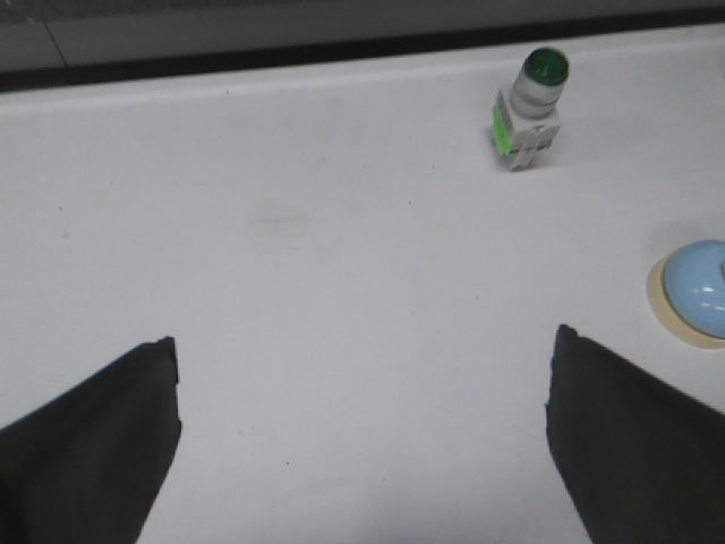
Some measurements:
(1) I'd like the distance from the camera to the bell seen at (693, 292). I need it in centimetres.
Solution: roughly 31.7 cm
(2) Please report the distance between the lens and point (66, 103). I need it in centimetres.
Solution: roughly 38.1 cm
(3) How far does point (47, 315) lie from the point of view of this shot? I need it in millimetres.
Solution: roughly 314 mm
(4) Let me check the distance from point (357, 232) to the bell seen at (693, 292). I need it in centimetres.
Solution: roughly 19.8 cm
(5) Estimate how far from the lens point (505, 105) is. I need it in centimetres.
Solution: roughly 34.8 cm
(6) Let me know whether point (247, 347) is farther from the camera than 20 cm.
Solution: yes
